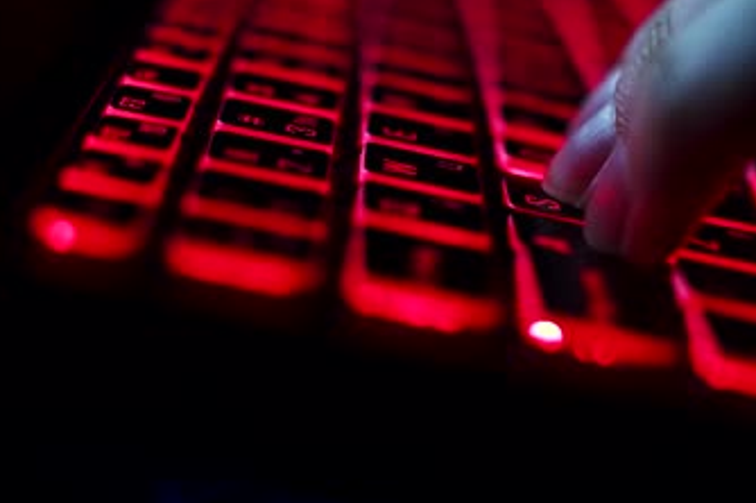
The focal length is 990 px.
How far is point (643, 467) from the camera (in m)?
0.081
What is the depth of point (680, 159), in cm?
8.2
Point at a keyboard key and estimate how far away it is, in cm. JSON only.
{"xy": [594, 279], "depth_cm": 9.3}
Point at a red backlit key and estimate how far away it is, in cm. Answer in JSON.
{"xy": [589, 300], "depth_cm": 9.0}
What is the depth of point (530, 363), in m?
0.083
